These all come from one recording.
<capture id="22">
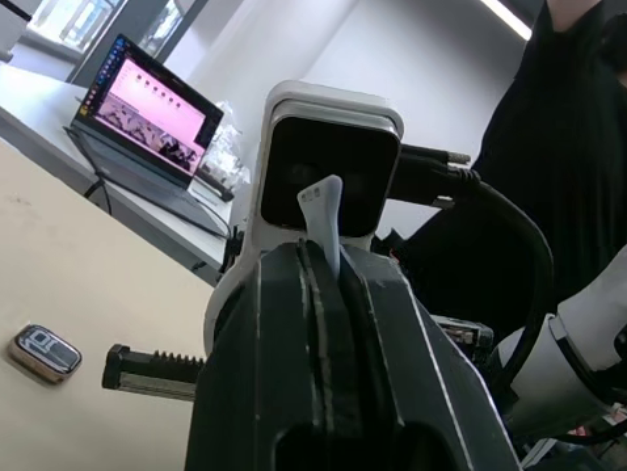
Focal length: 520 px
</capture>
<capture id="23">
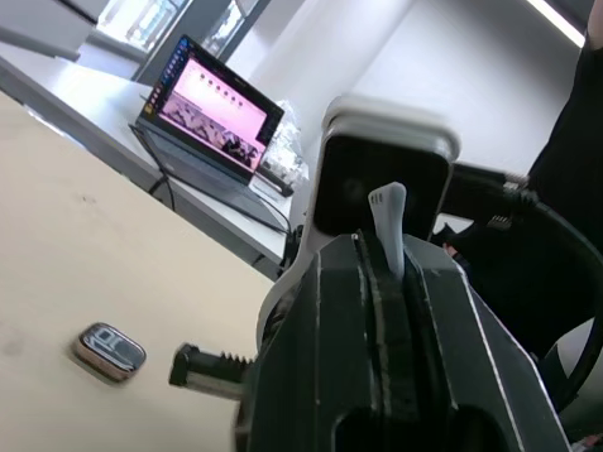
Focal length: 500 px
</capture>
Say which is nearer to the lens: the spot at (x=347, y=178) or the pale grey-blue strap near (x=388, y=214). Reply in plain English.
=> Out of the spot at (x=347, y=178) and the pale grey-blue strap near (x=388, y=214), closest to the camera is the pale grey-blue strap near (x=388, y=214).
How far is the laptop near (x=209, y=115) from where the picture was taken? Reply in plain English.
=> The depth at the laptop near (x=209, y=115) is 134.2 centimeters.
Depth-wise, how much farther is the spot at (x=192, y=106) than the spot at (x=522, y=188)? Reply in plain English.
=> Relative to the spot at (x=522, y=188), the spot at (x=192, y=106) is further back by 113.7 centimeters.
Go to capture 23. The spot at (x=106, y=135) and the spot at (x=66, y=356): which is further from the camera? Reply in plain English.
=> From the camera's viewpoint, the farther of the spot at (x=106, y=135) and the spot at (x=66, y=356) is the spot at (x=106, y=135).
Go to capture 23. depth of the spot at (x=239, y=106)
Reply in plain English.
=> From where the picture was taken, the spot at (x=239, y=106) is about 141.5 centimeters away.
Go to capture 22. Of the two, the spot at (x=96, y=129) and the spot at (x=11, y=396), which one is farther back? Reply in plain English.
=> Comparing how far the spot at (x=96, y=129) and the spot at (x=11, y=396) are from the camera, the farther is the spot at (x=96, y=129).
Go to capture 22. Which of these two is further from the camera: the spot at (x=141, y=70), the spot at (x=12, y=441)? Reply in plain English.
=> Of the pair the spot at (x=141, y=70) and the spot at (x=12, y=441), the one farther out is the spot at (x=141, y=70).
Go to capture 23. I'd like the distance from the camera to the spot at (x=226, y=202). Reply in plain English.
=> In camera coordinates, the spot at (x=226, y=202) has a depth of 115.6 centimeters.
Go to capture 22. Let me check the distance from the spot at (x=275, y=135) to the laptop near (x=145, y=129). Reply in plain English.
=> The laptop near (x=145, y=129) lies at a distance from the spot at (x=275, y=135) of about 124.5 centimeters.
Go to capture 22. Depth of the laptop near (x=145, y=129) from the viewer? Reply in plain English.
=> The range from the camera to the laptop near (x=145, y=129) is 130.3 centimeters.
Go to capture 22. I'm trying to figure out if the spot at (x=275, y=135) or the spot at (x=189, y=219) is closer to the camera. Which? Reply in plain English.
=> Of the spot at (x=275, y=135) and the spot at (x=189, y=219), the camera is closer to the spot at (x=275, y=135).
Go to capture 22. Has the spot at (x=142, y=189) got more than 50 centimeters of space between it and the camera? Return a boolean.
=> True
